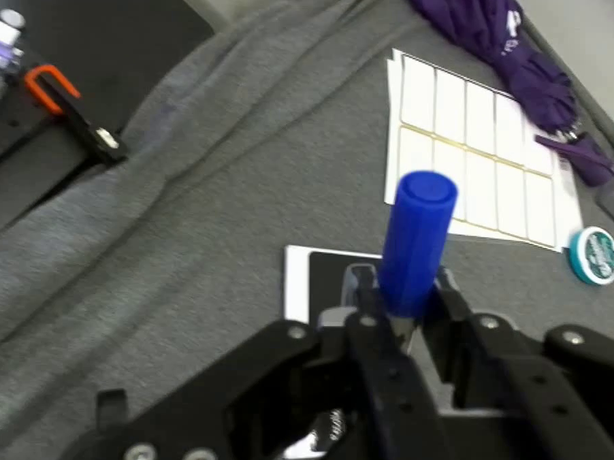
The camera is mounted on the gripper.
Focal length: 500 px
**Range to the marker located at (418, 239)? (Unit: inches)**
Approx. 5.5 in.

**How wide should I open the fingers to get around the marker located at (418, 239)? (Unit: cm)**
Approx. 1.7 cm.

